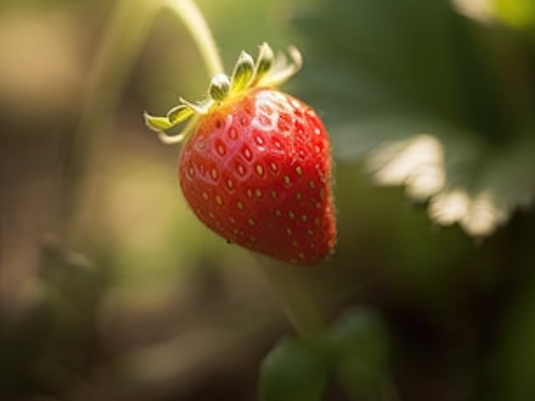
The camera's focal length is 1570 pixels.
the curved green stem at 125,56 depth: 12.1 inches.
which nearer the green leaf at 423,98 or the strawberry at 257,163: The strawberry.
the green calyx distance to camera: 8.5 inches.
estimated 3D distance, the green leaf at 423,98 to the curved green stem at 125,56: 2.6 inches.
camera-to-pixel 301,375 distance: 8.8 inches.
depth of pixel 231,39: 12.1 inches.
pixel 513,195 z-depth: 9.4 inches.
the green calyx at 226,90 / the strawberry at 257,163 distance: 0.4 inches.
